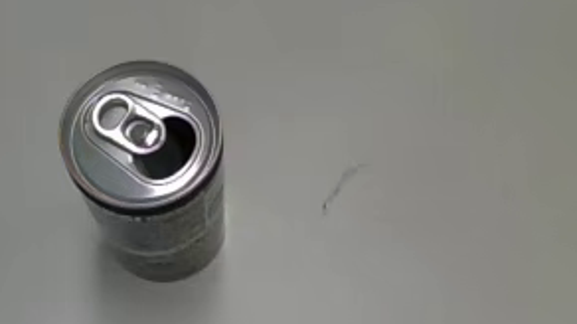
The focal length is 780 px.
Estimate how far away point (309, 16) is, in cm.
38.4
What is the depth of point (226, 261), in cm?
33.2
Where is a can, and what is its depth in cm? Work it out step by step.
Position in the image: (151, 161)
Edges: (68, 170), (222, 170)
Size in pixels = 222 - 68 = 154 px
Actual size: about 4.8 cm
Distance = focal length * actual size / size in pixels = 780 * 4.8 / 154 = 24.3 cm
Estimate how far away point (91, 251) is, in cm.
32.7
